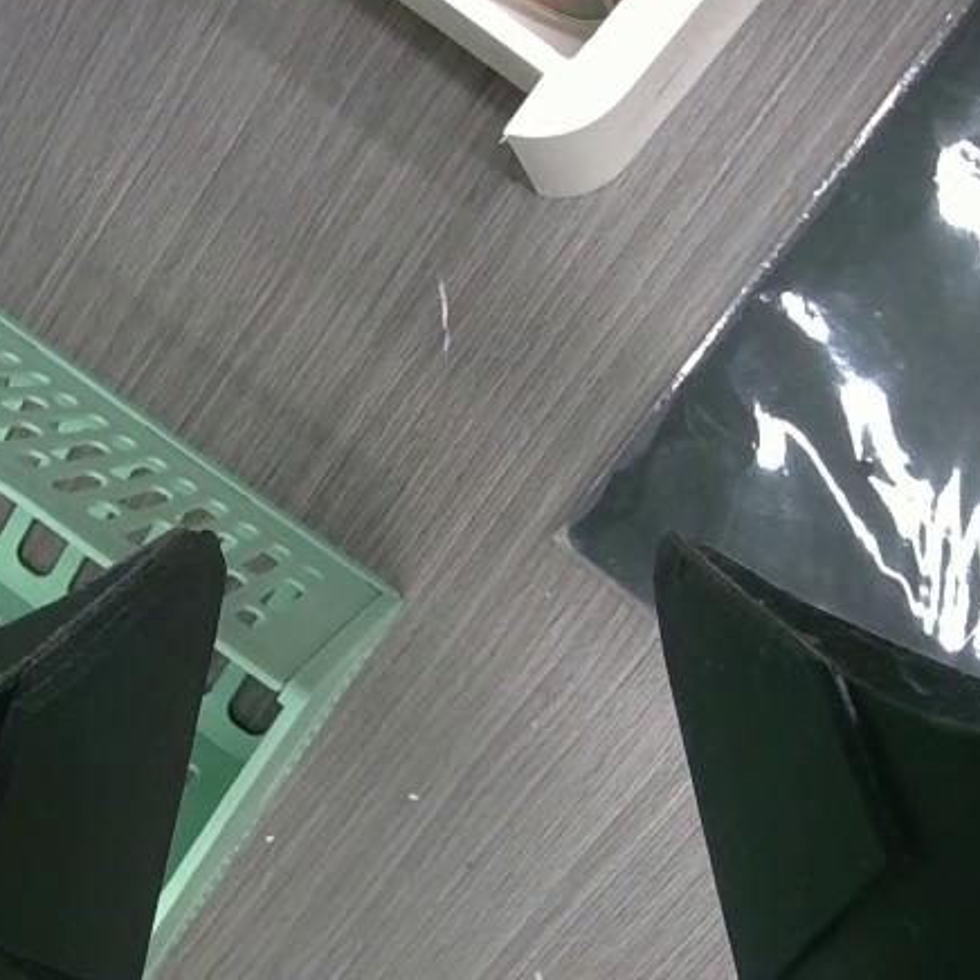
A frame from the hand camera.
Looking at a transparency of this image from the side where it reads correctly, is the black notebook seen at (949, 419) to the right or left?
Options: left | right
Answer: right
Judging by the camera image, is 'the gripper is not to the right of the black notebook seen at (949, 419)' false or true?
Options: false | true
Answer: true
